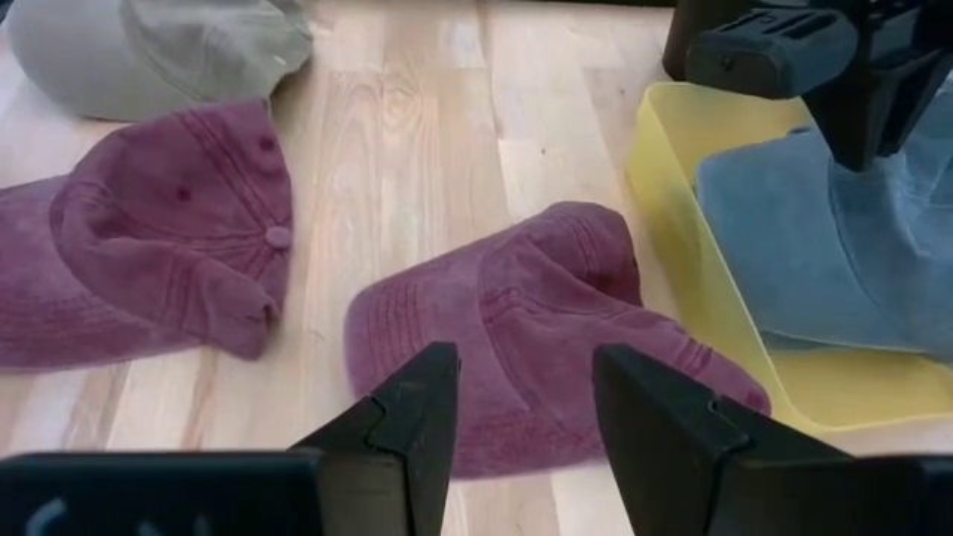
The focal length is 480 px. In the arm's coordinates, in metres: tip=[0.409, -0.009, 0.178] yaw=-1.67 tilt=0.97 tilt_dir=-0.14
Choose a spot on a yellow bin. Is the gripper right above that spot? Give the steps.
Yellow bin: pixel (839, 389)
Spot straight below the gripper: (477, 500)
Error right in the image ~ 0.233 m
Error up in the image ~ 0.069 m
Image right, in the arm's axes = (cos(yaw), sin(yaw)) = (cos(-1.67), sin(-1.67)) = (-0.099, -0.995)
Image up, in the arm's axes = (-sin(yaw), cos(yaw)) = (0.995, -0.099)
Move = error right * image right + error up * image up = 0.233 * (-0.099, -0.995) + 0.069 * (0.995, -0.099) = (0.046, -0.239) m
Goal = tip + move = (0.409, -0.009) + (0.046, -0.239) = (0.455, -0.248) m
Distance to move = sqrt(0.046**2 + (-0.239)**2) = 0.243 m
Lined up (within 0.02 m)? 0.243 >= 0.02, so no
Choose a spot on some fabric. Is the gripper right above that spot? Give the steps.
Fabric: pixel (130, 60)
Spot straight below the gripper: (477, 500)
Error right in the image ~ -0.269 m
Error up in the image ~ 0.287 m
Image right, in the arm's axes = (cos(yaw), sin(yaw)) = (cos(-1.67), sin(-1.67)) = (-0.099, -0.995)
Image up, in the arm's axes = (-sin(yaw), cos(yaw)) = (0.995, -0.099)
Move = error right * image right + error up * image up = -0.269 * (-0.099, -0.995) + 0.287 * (0.995, -0.099) = (0.312, 0.239) m
Goal = tip + move = (0.409, -0.009) + (0.312, 0.239) = (0.721, 0.230) m
Distance to move = sqrt(0.312**2 + 0.239**2) = 0.393 m
Lined up (within 0.02 m)? 0.393 >= 0.02, so no
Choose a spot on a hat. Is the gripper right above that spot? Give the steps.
Hat: pixel (124, 302)
Spot straight below the gripper: (477, 500)
Error right in the image ~ -0.198 m
Error up in the image ~ 0.088 m
Image right, in the arm's axes = (cos(yaw), sin(yaw)) = (cos(-1.67), sin(-1.67)) = (-0.099, -0.995)
Image up, in the arm's axes = (-sin(yaw), cos(yaw)) = (0.995, -0.099)
Move = error right * image right + error up * image up = -0.198 * (-0.099, -0.995) + 0.088 * (0.995, -0.099) = (0.107, 0.188) m
Goal = tip + move = (0.409, -0.009) + (0.107, 0.188) = (0.516, 0.179) m
Distance to move = sqrt(0.107**2 + 0.188**2) = 0.216 m
Lined up (within 0.02 m)? 0.216 >= 0.02, so no
